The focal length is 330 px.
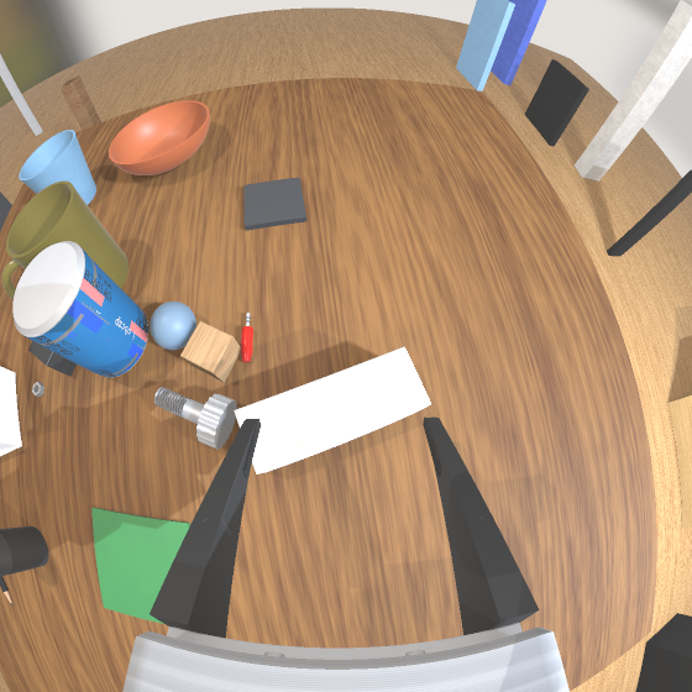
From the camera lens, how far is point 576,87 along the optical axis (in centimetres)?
121.2

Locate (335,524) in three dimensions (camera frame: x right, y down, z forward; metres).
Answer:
(-0.008, 0.133, 0.224)

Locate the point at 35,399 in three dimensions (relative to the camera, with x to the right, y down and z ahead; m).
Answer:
(-0.316, 0.055, 0.229)

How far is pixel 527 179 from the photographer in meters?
0.370

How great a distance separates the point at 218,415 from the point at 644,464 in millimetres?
431

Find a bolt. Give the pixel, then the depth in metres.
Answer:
[211,415], 0.207 metres

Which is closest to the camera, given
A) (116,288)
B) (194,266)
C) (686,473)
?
(116,288)

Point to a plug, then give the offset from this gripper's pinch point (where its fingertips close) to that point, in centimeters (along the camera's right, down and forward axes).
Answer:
[246,340], offset (-7.7, -4.3, 9.5)

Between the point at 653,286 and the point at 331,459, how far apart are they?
2.159m

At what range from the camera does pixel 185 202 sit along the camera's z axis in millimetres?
314

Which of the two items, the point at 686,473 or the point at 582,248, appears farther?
the point at 686,473

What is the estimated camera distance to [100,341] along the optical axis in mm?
196

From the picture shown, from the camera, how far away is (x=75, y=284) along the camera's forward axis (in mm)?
158

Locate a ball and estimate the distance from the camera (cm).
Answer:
[172, 325], 22.8 cm

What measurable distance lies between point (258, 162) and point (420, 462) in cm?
35.9

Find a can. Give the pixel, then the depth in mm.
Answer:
(79, 312), 165 mm

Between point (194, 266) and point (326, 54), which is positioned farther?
point (326, 54)

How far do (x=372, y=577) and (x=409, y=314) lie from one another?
220 millimetres

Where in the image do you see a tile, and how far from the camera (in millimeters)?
(134, 559), 193 millimeters

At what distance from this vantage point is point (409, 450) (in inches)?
9.69

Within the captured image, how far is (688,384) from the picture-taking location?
1.141 metres

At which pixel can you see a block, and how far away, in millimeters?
[334, 409], 213 millimeters

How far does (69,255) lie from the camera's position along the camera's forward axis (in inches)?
6.38
